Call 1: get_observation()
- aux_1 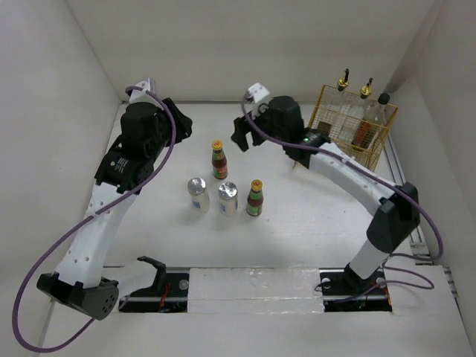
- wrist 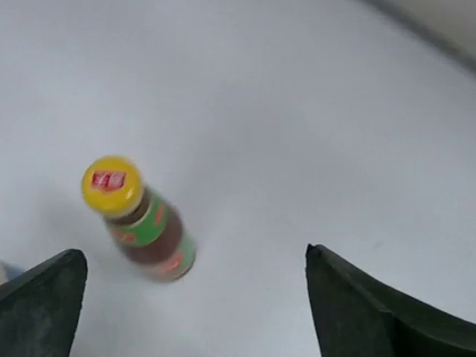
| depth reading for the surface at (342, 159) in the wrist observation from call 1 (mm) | 441 |
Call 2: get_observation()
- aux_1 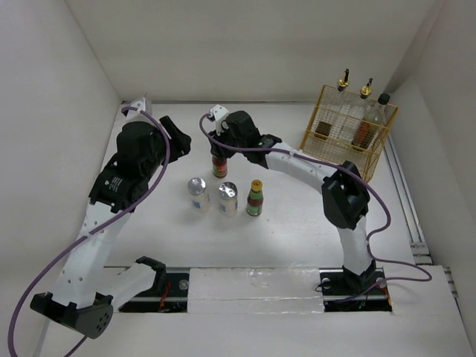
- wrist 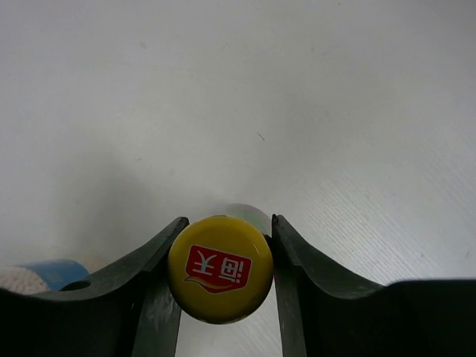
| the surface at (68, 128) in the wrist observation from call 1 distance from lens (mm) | 463 |
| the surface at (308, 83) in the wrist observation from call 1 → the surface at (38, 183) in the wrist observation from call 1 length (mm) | 300 |
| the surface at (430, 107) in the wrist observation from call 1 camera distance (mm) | 461 |
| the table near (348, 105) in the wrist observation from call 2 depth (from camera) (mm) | 294 |
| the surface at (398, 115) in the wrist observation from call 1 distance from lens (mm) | 459 |
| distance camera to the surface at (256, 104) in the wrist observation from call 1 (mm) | 467 |
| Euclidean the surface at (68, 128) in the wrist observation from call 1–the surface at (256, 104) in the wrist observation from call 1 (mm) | 202 |
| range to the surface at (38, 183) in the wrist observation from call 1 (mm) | 441 |
